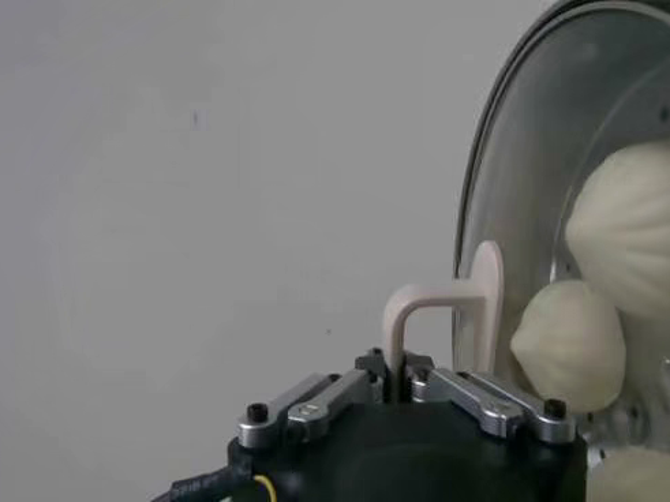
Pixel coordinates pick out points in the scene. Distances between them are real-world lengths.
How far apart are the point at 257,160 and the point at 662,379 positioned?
0.394 m

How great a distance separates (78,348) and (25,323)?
63 millimetres

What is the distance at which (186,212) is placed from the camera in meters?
0.490

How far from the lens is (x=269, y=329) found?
501 mm

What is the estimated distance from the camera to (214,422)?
520 mm

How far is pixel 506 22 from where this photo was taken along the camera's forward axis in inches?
17.24

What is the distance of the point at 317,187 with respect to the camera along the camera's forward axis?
475 mm

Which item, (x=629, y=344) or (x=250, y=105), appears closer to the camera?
(x=629, y=344)

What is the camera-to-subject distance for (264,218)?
48.4 cm

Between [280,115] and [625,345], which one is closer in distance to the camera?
[625,345]

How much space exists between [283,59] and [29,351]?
1.400 feet

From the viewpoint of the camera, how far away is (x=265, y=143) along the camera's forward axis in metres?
0.472

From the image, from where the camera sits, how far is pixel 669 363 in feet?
0.659

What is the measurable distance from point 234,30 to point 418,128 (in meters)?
0.209

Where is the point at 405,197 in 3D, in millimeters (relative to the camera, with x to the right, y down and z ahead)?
(76, -57, 473)

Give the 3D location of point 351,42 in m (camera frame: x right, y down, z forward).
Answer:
(0.017, -0.208, 0.449)
